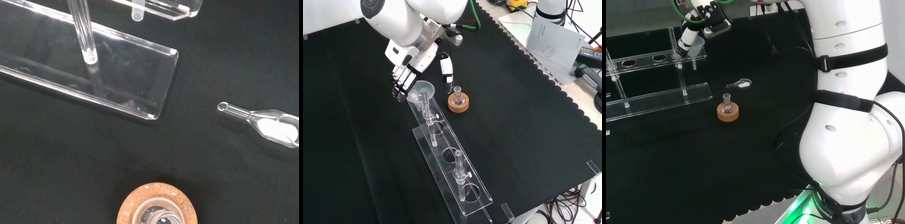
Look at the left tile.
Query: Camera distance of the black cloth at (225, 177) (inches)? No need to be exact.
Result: 13 in
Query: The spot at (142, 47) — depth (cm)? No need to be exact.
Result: 36 cm
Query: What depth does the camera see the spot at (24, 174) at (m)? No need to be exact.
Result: 0.30 m
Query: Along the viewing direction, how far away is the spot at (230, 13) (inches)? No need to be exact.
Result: 15 in
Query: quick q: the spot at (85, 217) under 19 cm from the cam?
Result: No
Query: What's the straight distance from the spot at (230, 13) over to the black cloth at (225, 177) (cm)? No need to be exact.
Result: 22 cm
